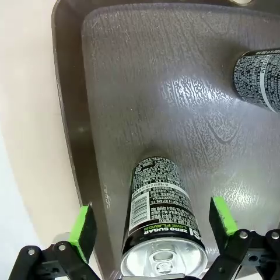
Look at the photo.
Roughly how far is point (1, 21) from the brown tray located at (182, 104) in the actual scene?
A: 112mm
B: 208mm
C: 61mm
B
Find the distance between the brown tray located at (182, 104) and the camera.
A: 398mm
B: 194mm
B
When you look at this photo, can you tell me which of the two, point (279, 148) or point (44, 229), is positioned farther away from the camera that took it?
A: point (279, 148)
B: point (44, 229)
B
what is distance between point (279, 148) and point (5, 131)
A: 316mm
B: 535mm
C: 110mm
D: 187mm
A
